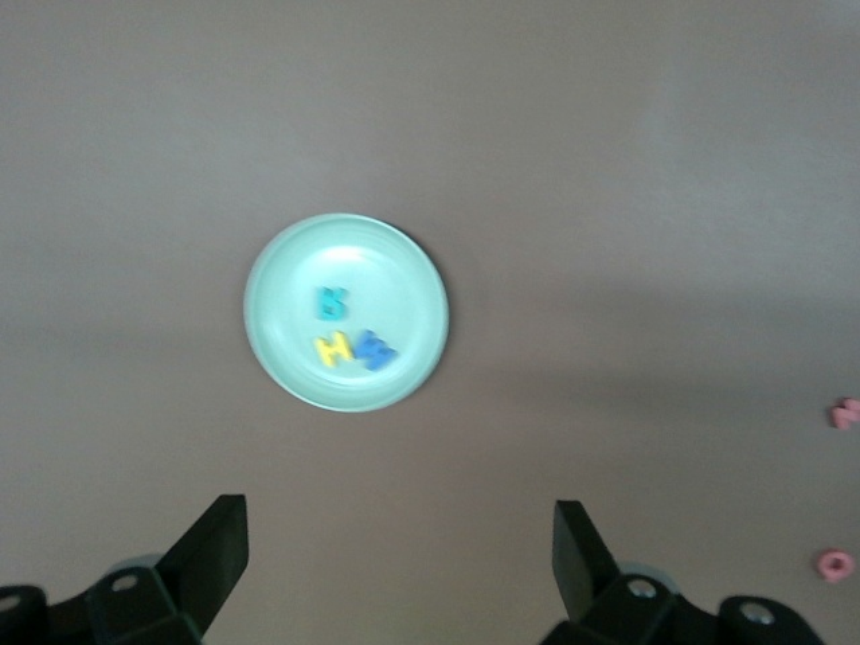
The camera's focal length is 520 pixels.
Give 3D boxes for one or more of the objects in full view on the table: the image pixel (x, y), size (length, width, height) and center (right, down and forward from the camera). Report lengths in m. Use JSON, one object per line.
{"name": "turquoise plate", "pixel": [344, 312], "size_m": [0.199, 0.194, 0.022], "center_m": [-0.084, -0.008, 0.534]}

